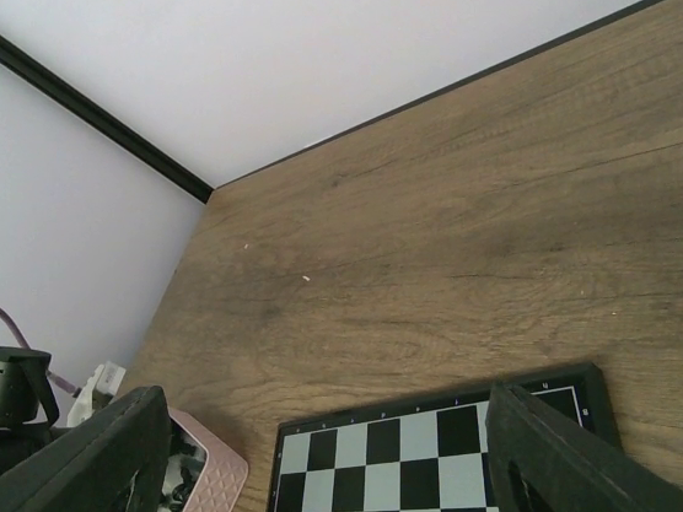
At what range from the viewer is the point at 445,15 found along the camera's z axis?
53.3 centimetres

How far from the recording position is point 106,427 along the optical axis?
0.241 ft

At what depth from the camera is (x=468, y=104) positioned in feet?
1.766

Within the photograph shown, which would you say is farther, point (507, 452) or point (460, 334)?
point (460, 334)

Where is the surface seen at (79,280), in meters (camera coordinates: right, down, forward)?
(-0.451, 0.042, 0.801)

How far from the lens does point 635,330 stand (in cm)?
30.9

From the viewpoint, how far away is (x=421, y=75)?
61.3cm

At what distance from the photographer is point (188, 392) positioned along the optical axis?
62.3 centimetres

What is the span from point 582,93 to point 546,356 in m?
0.248

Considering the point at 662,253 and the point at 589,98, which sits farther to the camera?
the point at 589,98

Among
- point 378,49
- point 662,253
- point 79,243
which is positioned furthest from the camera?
point 79,243

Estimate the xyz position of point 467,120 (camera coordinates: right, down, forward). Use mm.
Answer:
(137, -148, 525)

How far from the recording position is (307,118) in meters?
0.735

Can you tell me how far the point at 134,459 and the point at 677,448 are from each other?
0.292 m

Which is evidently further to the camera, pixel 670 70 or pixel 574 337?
pixel 670 70

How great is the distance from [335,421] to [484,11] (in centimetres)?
45.1

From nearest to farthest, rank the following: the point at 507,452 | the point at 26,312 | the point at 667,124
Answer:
the point at 507,452
the point at 667,124
the point at 26,312

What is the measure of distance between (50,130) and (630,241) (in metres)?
0.865

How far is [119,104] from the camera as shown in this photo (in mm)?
819

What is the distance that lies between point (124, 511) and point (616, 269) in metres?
0.342

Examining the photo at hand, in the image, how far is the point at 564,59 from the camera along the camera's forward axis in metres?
0.473

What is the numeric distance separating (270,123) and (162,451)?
71.8 cm

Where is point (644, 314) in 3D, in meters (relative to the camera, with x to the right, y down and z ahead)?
(0.191, 0.037, 0.310)
